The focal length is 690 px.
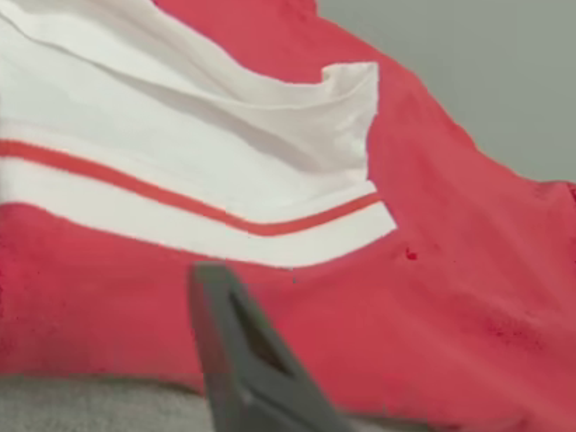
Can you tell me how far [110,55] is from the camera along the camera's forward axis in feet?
0.568

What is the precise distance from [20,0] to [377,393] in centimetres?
14.1

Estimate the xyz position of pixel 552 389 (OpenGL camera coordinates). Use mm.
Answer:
(90, -61, -275)

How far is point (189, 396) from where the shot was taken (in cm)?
15.6

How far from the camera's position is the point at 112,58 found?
17.2 cm

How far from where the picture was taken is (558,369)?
0.286m

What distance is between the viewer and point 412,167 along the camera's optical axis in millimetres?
315

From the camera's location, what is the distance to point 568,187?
49.1 cm

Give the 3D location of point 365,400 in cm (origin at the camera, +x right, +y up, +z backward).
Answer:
(1.9, -4.9, -19.3)

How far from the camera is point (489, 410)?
0.758 feet

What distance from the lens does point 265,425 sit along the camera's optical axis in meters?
0.080

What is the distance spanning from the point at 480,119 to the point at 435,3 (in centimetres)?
18.1

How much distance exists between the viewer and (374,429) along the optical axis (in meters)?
0.203

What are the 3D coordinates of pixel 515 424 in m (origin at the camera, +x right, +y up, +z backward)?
(0.069, -0.066, -0.242)
